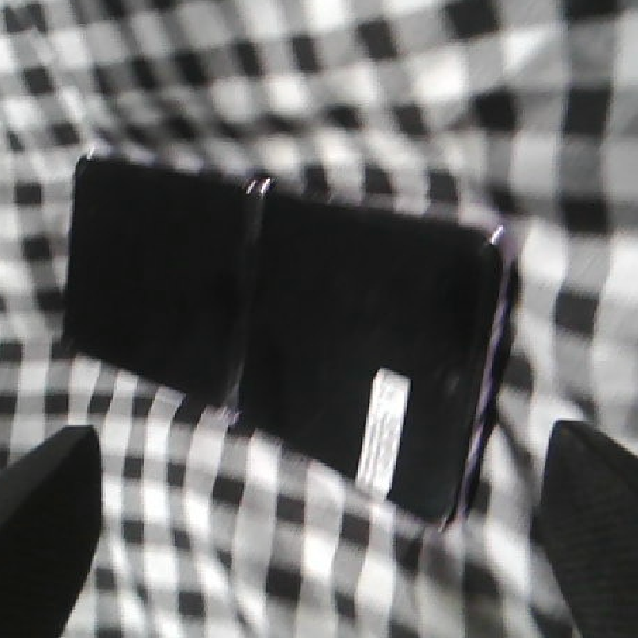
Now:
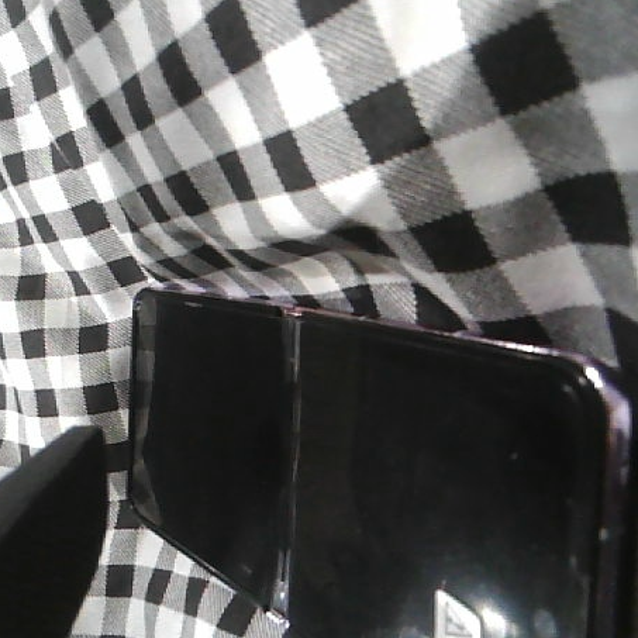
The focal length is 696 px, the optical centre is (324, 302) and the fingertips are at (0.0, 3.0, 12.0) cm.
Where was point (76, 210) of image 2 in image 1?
[23, 73]
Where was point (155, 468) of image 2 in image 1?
[96, 306]
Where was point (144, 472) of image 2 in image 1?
[81, 312]
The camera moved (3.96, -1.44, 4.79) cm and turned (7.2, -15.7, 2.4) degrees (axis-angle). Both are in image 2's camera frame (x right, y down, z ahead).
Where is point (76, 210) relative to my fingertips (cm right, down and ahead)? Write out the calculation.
Match in image 1: (23, 73)
Lens distortion: small
Corrected for the turn = (23, 73) rotated by (-7.2, 15.7, -2.4) degrees = (229, 188)
Parallax in x = 229 − 76 = 153 px
Pixels from centre = 229 − 324 = -95 px
Depth = (focal length × move right − pixels from centre × move ahead) / parallax = (696 × 3.96 − (-95) × 4.79) / 153 = (2756.16 − (-455.05)) / 153 = 3211.21 / 153 = 21.0 cm
Right of the camera = (x − centre x) × depth / focal length = (76 − 324) × 21.0 / 696 = -7.5 cm
Down from the camera = (y − centre y) × depth / focal length = (210 − 302) × 21.0 / 696 = -2.8 cm
From the fingertips = (right, down, depth) − fingertips = (-7.5, -2.8, 21.0) − (0.0, 3.0, 12.0) = (-7.5, -5.8, 9.0) cm
Would closing now pinch that exact spot? no
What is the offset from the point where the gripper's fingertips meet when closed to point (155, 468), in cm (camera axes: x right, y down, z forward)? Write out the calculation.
Match in image 1: (96, 306)
Lens distortion: small
Corrected for the turn = (96, 306) rotated by (-7.2, 15.7, -2.4) degrees = (296, 397)
Parallax in x = 296 − 155 = 141 px
Pixels from centre = 296 − 324 = -28 px
Depth = (focal length × move right − pixels from centre × move ahead) / parallax = (696 × 3.96 − (-28) × 4.79) / 141 = (2756.16 − (-134.12)) / 141 = 2890.28 / 141 = 20.5 cm
Right of the camera = (x − centre x) × depth / focal length = (155 − 324) × 20.5 / 696 = -5.0 cm
Down from the camera = (y − centre y) × depth / focal length = (468 − 302) × 20.5 / 696 = 4.9 cm
From the fingertips = (right, down, depth) − fingertips = (-5.0, 4.9, 20.5) − (0.0, 3.0, 12.0) = (-5.0, 1.9, 8.5) cm
Would closing now pinch that exact spot? no
